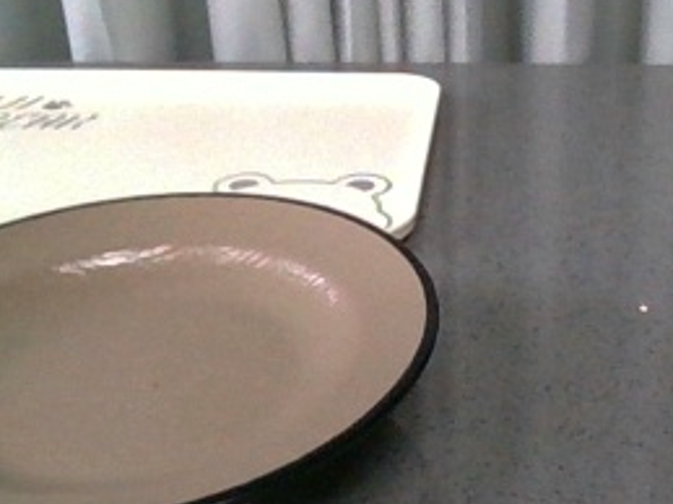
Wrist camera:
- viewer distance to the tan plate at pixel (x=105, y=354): 42.2 centimetres.
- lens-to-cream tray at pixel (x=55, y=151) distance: 68.2 centimetres.
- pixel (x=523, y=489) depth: 35.3 centimetres.
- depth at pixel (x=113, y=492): 32.4 centimetres.
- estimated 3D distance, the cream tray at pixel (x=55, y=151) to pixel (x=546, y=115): 32.3 centimetres.
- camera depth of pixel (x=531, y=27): 81.9 centimetres.
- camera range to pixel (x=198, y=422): 37.9 centimetres.
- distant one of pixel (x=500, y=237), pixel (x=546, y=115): Pixel (x=546, y=115).
